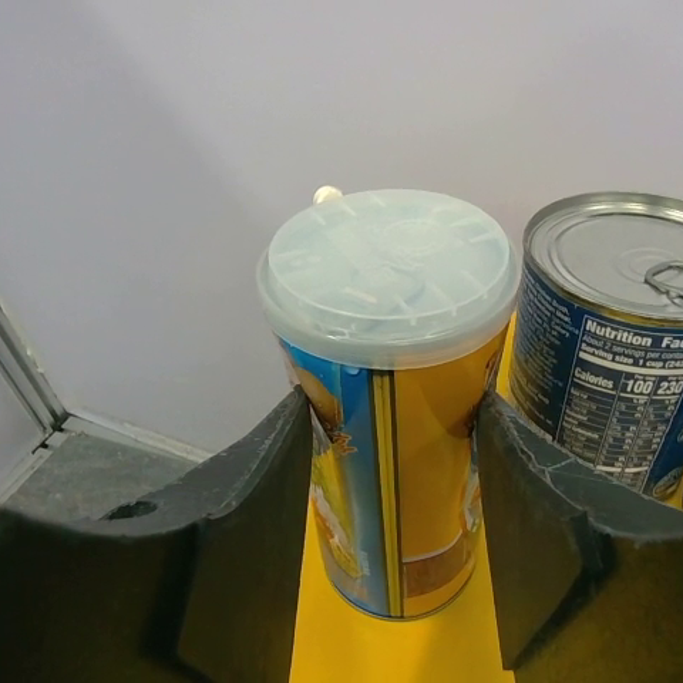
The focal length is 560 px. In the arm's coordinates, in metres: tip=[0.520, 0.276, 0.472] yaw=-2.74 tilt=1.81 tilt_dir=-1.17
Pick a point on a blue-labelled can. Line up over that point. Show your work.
Blue-labelled can: pixel (648, 288)
Where the gripper would land: (395, 405)
Offset right in the image ≈ 0.083 m
Offset up in the image ≈ 0.048 m
Image right, in the arm's axes = (cos(yaw), sin(yaw)) = (cos(-2.74), sin(-2.74)) = (-0.920, -0.391)
Image up, in the arm's axes = (-sin(yaw), cos(yaw)) = (0.391, -0.920)
Move = offset right · image right + offset up · image up = 0.083 · (-0.920, -0.391) + 0.048 · (0.391, -0.920) = (-0.058, -0.077) m
Target = tip + move = (0.520, 0.276) + (-0.058, -0.077) = (0.462, 0.199) m
Distance to move = √((-0.058)² + (-0.077)²) = 0.096 m
Lined up before the move (within 0.02 m)? 0.096 ≥ 0.02, so no
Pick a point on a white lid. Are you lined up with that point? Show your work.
White lid: pixel (384, 278)
Where the gripper would land: (395, 405)
Offset right in the image ≈ -0.002 m
Offset up in the image ≈ -0.001 m
Image right, in the arm's axes = (cos(yaw), sin(yaw)) = (cos(-2.74), sin(-2.74)) = (-0.920, -0.391)
Image up, in the arm's axes = (-sin(yaw), cos(yaw)) = (0.391, -0.920)
Move = offset right · image right + offset up · image up = -0.002 · (-0.920, -0.391) + (-0.001) · (0.391, -0.920) = (0.001, 0.002) m
Target = tip + move = (0.520, 0.276) + (0.001, 0.002) = (0.521, 0.278) m
Distance to move = √(0.001² + 0.002²) = 0.002 m
Lined up (within 0.02 m)? 0.002 < 0.02, so yes
